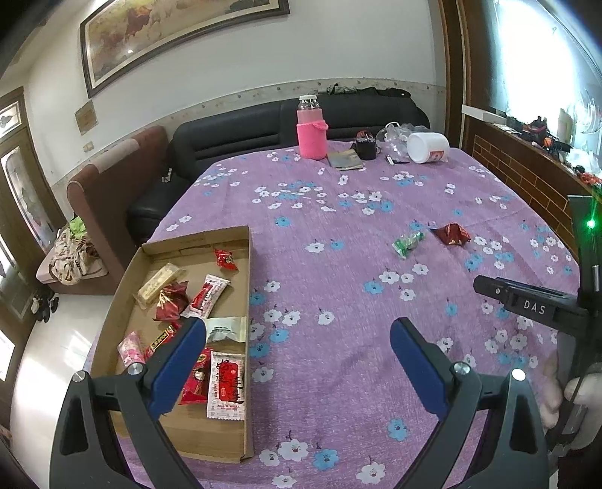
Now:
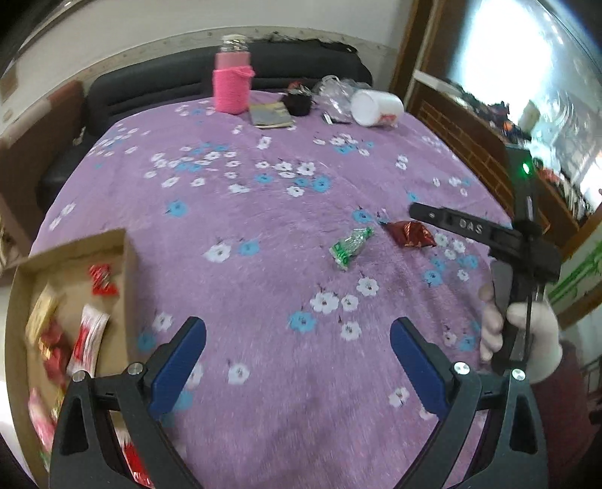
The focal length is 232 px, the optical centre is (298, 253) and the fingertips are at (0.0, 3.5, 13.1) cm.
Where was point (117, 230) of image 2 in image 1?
[241, 226]
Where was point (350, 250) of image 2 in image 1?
[407, 244]
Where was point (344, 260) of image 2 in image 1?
[403, 252]
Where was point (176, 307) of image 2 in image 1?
[283, 278]
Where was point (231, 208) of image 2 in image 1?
[323, 221]
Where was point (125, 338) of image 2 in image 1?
[246, 292]
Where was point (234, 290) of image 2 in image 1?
[327, 269]
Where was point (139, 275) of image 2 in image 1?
[254, 260]
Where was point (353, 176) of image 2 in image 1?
[410, 200]
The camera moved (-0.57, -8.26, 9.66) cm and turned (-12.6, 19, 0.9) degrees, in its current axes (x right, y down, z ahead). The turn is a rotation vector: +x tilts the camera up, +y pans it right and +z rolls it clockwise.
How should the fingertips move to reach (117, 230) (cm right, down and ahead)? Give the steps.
Same point in image 1: (241, 226)
Lens distortion: too large to triangulate
Depth ≈ 18.0 cm
Right of the camera ≈ -18.3 cm
Down from the camera ≈ -2.3 cm
From the fingertips = (right, down, depth) - fingertips = (-18.3, -2.3, 18.0) - (0.0, 3.5, 13.1) = (-18.3, -5.8, 4.9) cm
Between the fingers? no
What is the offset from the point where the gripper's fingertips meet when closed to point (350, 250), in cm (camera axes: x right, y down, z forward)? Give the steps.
Same point in image 1: (407, 244)
Lens distortion: small
Corrected for the turn = (407, 244) rotated by (12.6, -19, -0.9) degrees = (324, 193)
Disparity in y = 193 - 250 = -57 px
Pixels from centre = 193 - 253 = -60 px
Depth = (focal length * move down - pixels from centre * move ahead) / disparity = (232 * (-8.26) - (-60) * 9.66) / (-57) = (-1916.32 - (-579.6)) / (-57) = -1336.72 / (-57) = 23.5 cm
Right of the camera = (x - centre x) * depth / focal length = (350 - 298) * 23.5 / 232 = 5.3 cm
Down from the camera = (y - centre y) * depth / focal length = (250 - 253) * 23.5 / 232 = -0.3 cm
From the fingertips = (right, down, depth) - fingertips = (5.3, -0.3, 23.5) - (0.0, 3.5, 13.1) = (5.3, -3.8, 10.4) cm
Between the fingers? no
